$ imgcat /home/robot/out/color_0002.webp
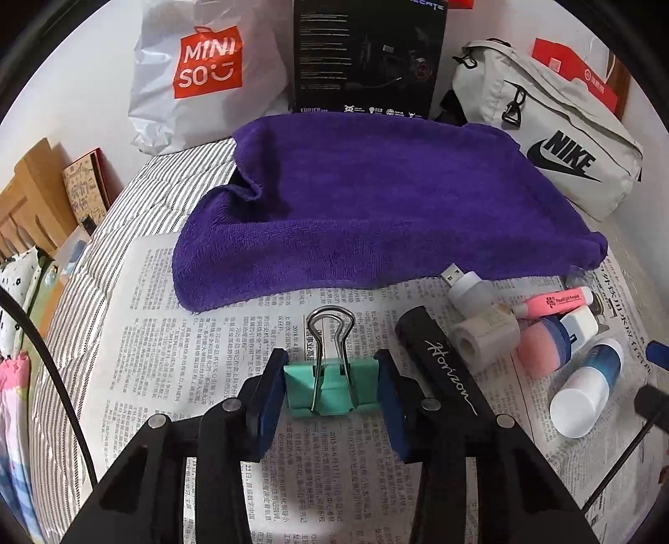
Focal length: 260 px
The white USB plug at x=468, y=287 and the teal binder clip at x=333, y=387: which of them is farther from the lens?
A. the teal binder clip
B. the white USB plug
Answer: B
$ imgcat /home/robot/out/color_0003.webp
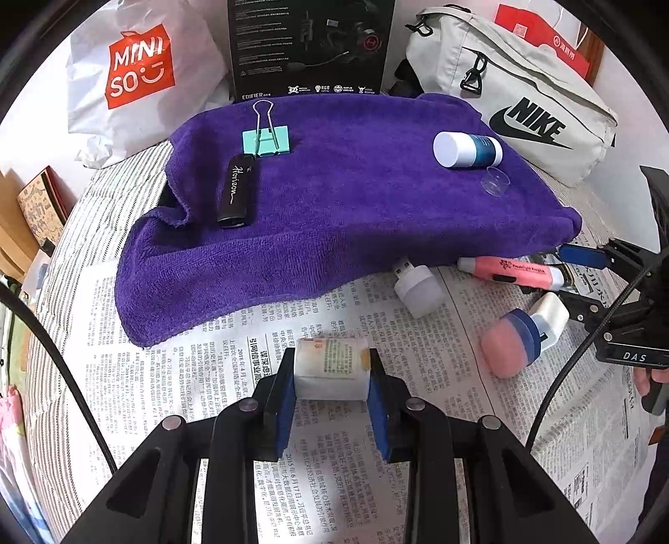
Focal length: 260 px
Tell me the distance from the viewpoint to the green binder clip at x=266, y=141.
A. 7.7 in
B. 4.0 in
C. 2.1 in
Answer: A
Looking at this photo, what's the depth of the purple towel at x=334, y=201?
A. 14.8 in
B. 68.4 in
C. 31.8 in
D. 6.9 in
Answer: D
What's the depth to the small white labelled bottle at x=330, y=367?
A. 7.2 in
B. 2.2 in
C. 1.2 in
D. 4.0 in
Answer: D
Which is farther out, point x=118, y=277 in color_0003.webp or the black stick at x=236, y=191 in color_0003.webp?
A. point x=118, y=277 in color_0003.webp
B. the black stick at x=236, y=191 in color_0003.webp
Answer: B
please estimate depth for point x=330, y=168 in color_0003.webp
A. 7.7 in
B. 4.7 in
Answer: A
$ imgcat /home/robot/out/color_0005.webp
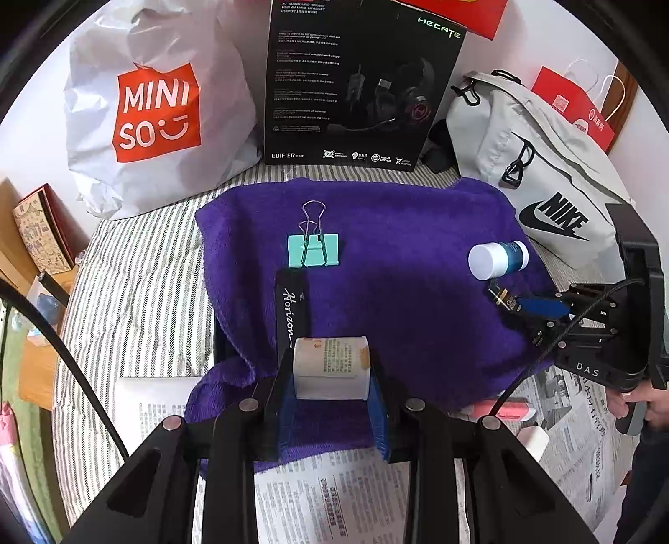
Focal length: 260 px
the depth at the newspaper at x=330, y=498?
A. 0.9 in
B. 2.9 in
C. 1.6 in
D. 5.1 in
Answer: D
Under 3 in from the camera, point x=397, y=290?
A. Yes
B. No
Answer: B
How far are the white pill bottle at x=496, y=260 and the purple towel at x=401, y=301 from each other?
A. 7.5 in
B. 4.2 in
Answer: B
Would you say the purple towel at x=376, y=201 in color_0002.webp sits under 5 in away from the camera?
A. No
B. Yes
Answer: A
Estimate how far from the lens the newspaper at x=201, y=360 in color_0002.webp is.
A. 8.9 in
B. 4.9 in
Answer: B
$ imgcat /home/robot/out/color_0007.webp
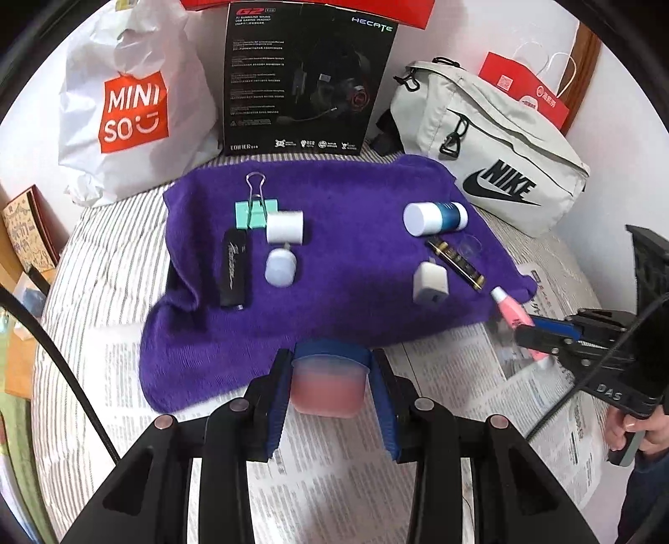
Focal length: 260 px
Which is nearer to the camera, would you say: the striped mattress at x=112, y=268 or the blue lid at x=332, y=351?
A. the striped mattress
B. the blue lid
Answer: B
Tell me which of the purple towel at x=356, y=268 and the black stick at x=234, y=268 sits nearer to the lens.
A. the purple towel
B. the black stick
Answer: B
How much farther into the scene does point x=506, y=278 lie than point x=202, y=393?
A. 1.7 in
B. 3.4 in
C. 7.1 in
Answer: B
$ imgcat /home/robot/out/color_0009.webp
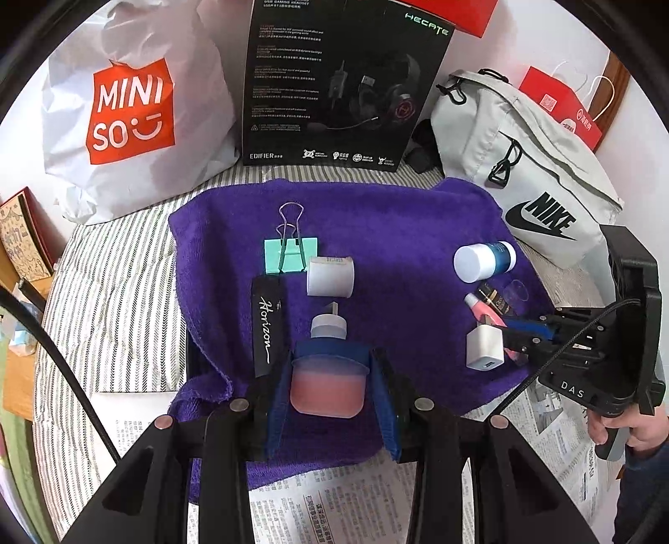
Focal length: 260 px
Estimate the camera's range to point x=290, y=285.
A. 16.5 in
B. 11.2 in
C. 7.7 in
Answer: C
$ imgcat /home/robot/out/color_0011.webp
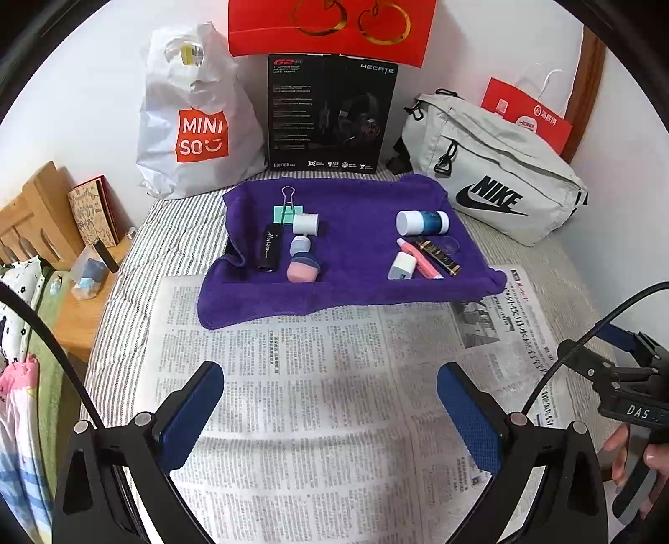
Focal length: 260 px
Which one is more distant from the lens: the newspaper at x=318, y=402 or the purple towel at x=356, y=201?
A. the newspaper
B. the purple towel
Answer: B
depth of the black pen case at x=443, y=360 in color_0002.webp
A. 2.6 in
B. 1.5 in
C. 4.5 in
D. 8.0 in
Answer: C
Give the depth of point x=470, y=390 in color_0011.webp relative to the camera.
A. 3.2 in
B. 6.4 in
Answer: A
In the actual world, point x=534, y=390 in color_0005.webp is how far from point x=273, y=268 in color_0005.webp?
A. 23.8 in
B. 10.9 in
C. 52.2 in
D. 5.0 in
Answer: B
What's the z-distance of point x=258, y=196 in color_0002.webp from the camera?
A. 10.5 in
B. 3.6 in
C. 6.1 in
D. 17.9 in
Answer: C
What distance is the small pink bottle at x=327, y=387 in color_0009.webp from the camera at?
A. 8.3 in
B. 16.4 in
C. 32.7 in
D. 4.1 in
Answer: D
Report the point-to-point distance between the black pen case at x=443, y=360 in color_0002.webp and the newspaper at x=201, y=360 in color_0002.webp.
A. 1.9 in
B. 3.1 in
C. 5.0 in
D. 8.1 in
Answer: C
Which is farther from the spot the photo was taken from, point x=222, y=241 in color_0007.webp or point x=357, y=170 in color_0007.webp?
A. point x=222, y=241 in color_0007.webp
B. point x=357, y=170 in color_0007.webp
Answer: B
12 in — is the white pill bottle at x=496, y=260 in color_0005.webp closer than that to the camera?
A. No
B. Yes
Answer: B
